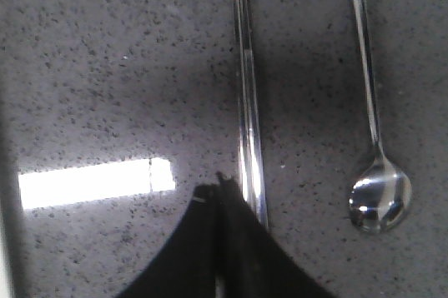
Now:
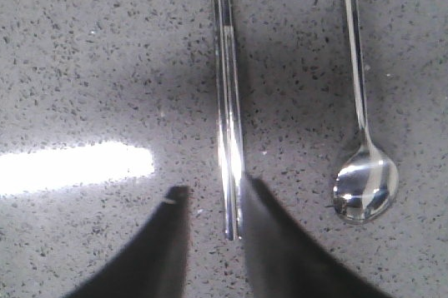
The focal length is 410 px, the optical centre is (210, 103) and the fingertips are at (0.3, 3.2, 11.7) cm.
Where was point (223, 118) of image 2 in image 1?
[244, 134]
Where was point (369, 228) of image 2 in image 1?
[385, 239]
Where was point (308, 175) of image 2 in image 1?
[324, 187]
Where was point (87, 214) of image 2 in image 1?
[117, 223]
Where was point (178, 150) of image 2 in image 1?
[201, 164]
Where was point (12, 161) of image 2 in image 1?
[51, 175]
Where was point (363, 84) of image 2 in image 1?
[376, 101]
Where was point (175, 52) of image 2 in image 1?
[199, 73]
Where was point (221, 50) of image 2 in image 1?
[241, 71]
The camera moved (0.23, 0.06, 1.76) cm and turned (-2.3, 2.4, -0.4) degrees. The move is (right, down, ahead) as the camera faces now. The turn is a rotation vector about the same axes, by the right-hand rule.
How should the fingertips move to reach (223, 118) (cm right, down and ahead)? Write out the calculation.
Match in image 1: (244, 134)
Lens distortion: small
With the camera's turn undone = (244, 134) rotated by (2.3, -2.4, 0.4) degrees = (227, 118)
Parallax in x = 227 - 223 = 4 px, too small to triangulate
Estimated depth ≈ 21.9 cm
Right of the camera = (x - centre x) * depth / focal length = (223 - 210) * 21.9 / 410 = 0.7 cm
Down from the camera = (y - centre y) * depth / focal length = (118 - 103) * 21.9 / 410 = 0.8 cm
Offset = (right, down, depth) - fingertips = (0.7, 0.8, 21.9) - (0.3, 3.2, 11.7) = (0.4, -2.4, 10.2) cm
Between the fingers? no
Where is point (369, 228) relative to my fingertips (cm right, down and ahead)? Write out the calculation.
Match in image 1: (385, 239)
Lens distortion: small
With the camera's turn undone = (385, 239) rotated by (2.3, -2.4, 0.4) degrees = (362, 220)
Parallax in y = 220 - 228 = -8 px, too small to triangulate
Estimated depth ≈ 23.4 cm
Right of the camera = (x - centre x) * depth / focal length = (369 - 210) * 23.4 / 410 = 9.1 cm
Down from the camera = (y - centre y) * depth / focal length = (228 - 103) * 23.4 / 410 = 7.1 cm
Offset = (right, down, depth) - fingertips = (9.1, 7.1, 23.4) - (0.3, 3.2, 11.7) = (8.8, 3.9, 11.7) cm
Between the fingers? no
